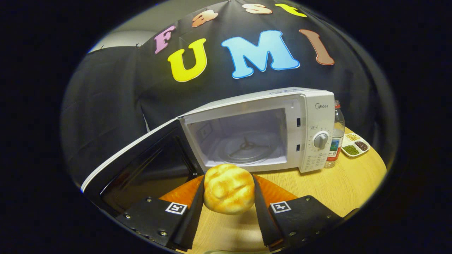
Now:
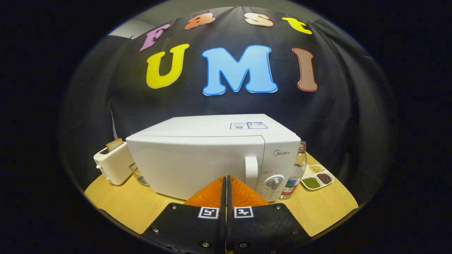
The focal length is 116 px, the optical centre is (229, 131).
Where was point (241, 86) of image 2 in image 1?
[267, 66]
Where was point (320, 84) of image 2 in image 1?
[335, 58]
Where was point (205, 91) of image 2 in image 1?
[234, 75]
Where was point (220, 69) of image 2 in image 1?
[243, 54]
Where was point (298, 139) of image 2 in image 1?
[333, 94]
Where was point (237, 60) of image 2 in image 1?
[256, 44]
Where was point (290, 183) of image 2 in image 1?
[334, 145]
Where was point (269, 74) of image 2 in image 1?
[289, 53]
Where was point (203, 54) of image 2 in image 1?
[222, 44]
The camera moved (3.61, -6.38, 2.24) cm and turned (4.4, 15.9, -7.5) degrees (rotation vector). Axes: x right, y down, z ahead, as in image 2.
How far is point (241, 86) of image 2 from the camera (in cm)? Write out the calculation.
Same point in image 1: (267, 66)
Lens distortion: too large to triangulate
Depth by eye ~ 49.1 cm
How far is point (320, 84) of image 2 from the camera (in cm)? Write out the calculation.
Same point in image 1: (335, 58)
Lens distortion: too large to triangulate
Depth by eye ~ 42.1 cm
